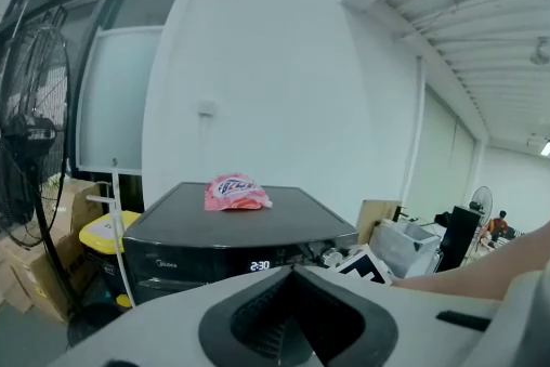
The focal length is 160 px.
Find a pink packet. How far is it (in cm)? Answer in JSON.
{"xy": [236, 192], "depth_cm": 54.9}
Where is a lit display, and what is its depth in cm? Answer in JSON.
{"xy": [259, 265], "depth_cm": 35.0}
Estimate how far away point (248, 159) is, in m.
1.059
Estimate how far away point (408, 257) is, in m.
1.149
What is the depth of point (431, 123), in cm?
187.9
